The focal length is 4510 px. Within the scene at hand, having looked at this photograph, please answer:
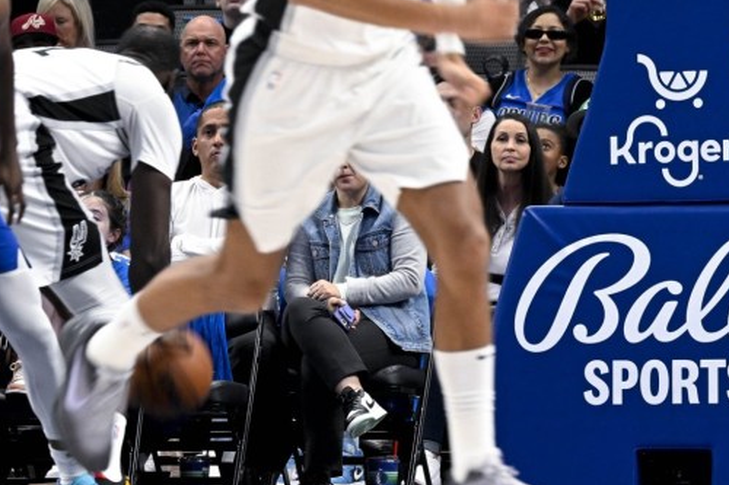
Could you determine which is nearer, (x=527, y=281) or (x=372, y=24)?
(x=372, y=24)

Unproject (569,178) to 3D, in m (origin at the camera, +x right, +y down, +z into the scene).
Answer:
(0.64, -0.20, 14.11)

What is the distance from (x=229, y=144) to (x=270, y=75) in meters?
0.24

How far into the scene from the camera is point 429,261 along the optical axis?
18.1 m

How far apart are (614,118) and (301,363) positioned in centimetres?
366

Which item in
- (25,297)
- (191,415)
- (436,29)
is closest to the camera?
(436,29)

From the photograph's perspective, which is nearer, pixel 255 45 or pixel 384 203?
pixel 255 45

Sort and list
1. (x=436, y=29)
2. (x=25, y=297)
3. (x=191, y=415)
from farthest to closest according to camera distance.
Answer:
1. (x=191, y=415)
2. (x=25, y=297)
3. (x=436, y=29)

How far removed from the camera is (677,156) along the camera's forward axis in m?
13.8

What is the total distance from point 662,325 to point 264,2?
3.30m

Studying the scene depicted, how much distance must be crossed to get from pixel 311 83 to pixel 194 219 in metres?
7.40

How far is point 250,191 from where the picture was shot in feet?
34.8

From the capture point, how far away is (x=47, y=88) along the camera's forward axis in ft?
47.4

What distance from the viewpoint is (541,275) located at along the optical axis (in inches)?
549

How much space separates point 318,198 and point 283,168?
32 cm

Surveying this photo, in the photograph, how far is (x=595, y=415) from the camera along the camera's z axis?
45.1 feet

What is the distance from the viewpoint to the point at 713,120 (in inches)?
541

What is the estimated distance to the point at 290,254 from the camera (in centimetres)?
1779

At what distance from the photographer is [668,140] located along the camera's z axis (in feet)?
45.3

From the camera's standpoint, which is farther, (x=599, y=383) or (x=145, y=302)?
(x=599, y=383)

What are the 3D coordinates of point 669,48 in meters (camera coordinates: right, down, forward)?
(0.94, -0.60, 13.84)

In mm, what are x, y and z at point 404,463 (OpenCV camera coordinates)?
(167, 925, 18843)

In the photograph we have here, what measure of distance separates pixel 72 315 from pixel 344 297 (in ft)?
9.95
